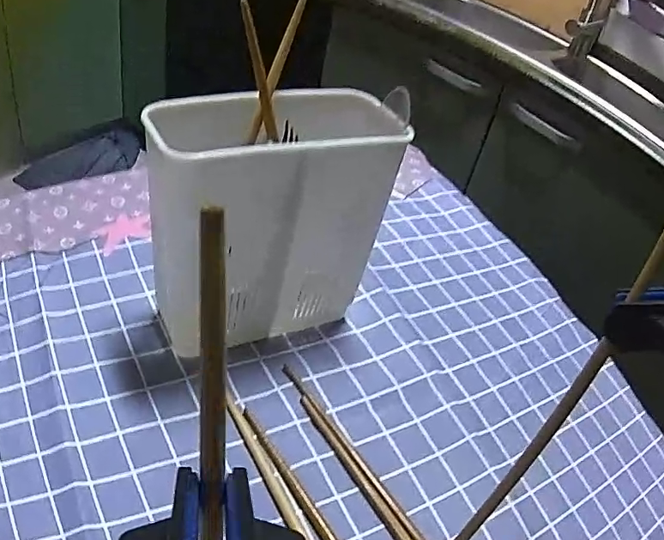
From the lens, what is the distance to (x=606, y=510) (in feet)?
1.069

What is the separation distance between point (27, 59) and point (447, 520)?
1713mm

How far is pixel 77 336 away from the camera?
1.083 feet

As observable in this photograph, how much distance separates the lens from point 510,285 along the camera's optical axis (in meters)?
0.482

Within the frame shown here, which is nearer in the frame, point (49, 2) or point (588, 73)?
point (588, 73)

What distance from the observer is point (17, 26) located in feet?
4.236

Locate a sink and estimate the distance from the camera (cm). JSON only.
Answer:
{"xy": [600, 51], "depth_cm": 114.5}

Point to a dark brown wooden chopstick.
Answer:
(212, 343)

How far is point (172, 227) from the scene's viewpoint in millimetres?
263

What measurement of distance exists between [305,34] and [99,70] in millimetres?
921

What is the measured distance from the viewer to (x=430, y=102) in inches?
38.58

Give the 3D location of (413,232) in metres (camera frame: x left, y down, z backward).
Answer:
(-0.079, -0.037, -0.507)

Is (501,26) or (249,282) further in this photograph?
(501,26)

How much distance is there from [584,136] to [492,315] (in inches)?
20.25

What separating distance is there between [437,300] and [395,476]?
0.565 ft

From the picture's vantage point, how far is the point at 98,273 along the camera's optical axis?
37.8cm

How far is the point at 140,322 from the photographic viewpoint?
0.353 m

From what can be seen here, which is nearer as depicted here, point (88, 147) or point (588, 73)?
point (588, 73)

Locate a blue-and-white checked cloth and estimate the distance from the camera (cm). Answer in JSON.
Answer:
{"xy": [6, 395], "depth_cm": 28.3}

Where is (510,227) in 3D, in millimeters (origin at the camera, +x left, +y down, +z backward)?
(-340, -88, -959)
